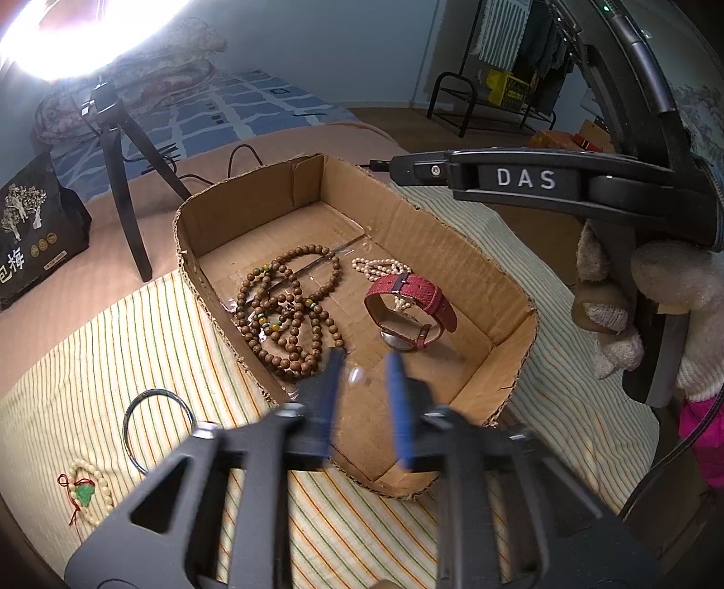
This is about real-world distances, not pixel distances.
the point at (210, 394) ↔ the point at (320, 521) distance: 11.6 cm
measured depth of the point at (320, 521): 12.8 cm
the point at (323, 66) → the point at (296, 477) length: 179.7 cm
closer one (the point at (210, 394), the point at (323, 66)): the point at (210, 394)
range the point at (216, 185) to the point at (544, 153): 23.6 cm
